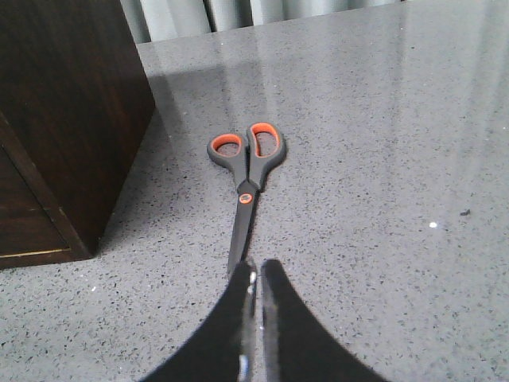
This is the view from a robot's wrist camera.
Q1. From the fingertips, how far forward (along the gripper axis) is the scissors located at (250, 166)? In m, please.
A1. 0.249 metres.

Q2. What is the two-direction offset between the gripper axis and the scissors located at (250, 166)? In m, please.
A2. Left 0.004 metres, down 0.043 metres.

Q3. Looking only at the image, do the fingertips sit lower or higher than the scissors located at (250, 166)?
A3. Lower.

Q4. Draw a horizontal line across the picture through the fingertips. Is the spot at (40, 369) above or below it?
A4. Below.

